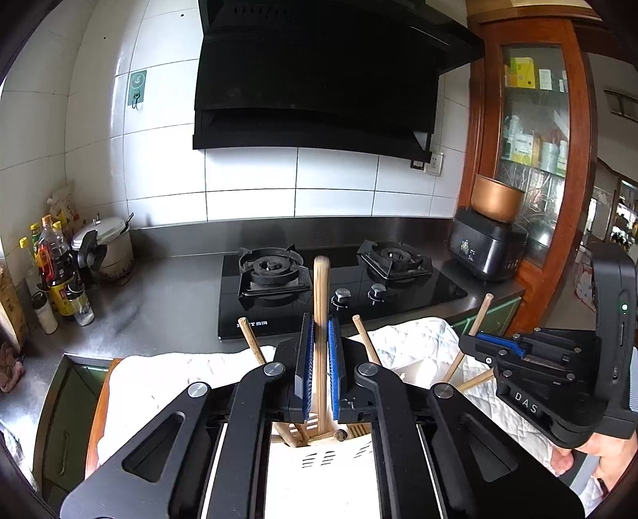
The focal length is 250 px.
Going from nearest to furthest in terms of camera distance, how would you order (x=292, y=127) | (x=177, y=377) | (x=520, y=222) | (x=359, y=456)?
1. (x=359, y=456)
2. (x=177, y=377)
3. (x=292, y=127)
4. (x=520, y=222)

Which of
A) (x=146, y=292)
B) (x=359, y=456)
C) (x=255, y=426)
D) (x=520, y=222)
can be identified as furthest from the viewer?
(x=520, y=222)

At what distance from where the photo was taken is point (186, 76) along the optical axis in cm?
57.3

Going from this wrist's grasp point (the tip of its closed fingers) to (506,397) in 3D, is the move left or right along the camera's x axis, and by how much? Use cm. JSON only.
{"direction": "right", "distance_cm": 11.3}

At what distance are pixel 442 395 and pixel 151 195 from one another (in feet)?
3.179

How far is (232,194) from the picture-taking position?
2.698ft

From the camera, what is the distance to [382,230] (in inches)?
41.17

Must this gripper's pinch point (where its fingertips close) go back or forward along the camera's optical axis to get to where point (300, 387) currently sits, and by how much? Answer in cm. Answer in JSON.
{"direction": "back", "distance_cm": 5.5}

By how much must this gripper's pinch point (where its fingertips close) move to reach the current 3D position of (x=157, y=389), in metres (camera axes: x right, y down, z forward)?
(-0.286, 0.194, 0.181)

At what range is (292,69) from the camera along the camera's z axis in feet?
1.972

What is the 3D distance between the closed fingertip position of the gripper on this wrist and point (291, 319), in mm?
461

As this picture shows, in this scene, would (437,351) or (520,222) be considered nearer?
(437,351)

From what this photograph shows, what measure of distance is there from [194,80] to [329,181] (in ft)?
2.111

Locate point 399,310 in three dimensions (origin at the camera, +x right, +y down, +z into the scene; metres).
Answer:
(0.209, 0.141, 0.631)

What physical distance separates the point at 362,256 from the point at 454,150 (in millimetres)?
737

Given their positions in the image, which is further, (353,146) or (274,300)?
(353,146)

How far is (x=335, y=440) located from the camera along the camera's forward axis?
176 millimetres

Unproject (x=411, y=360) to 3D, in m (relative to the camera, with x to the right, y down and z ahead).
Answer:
(0.178, 0.203, 0.436)

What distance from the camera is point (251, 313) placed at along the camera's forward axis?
0.573 metres

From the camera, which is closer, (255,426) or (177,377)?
(255,426)

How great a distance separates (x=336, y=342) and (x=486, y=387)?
0.464 metres

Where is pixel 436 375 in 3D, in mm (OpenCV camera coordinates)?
(219, 225, 398)

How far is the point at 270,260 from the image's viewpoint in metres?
0.740

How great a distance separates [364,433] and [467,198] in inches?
48.52

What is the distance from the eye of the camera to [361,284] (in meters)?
0.746

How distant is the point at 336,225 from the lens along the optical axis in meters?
0.972

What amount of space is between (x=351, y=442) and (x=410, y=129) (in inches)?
39.69
